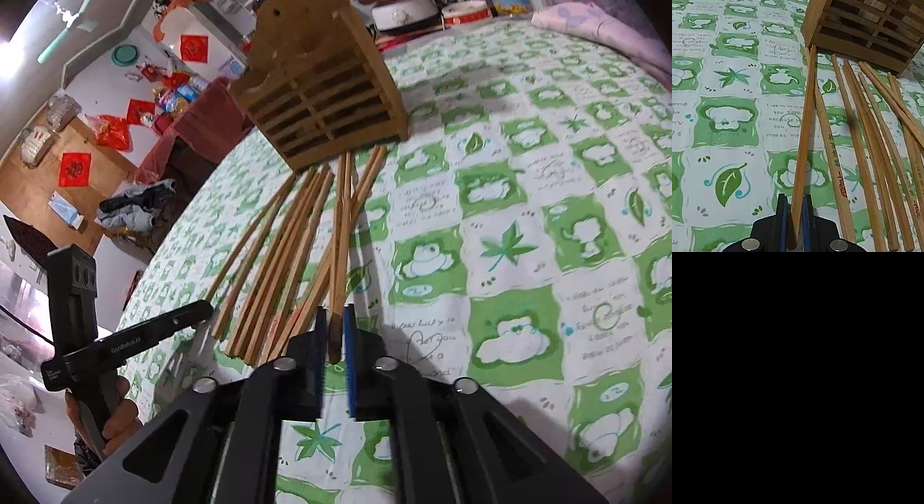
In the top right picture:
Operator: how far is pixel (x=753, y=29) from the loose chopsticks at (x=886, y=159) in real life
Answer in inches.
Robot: Somewhere around 7.7 inches.
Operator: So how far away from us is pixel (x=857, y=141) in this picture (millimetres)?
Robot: It's about 179 millimetres away.
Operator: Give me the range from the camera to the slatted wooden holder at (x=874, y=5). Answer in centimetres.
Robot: Maybe 20.8 centimetres.
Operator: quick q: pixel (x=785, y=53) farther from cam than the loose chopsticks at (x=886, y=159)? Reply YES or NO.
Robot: YES.
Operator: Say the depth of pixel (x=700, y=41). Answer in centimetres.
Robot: Its depth is about 19.6 centimetres.
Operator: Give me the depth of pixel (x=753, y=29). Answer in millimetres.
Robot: The camera is 239 millimetres from pixel (x=753, y=29).
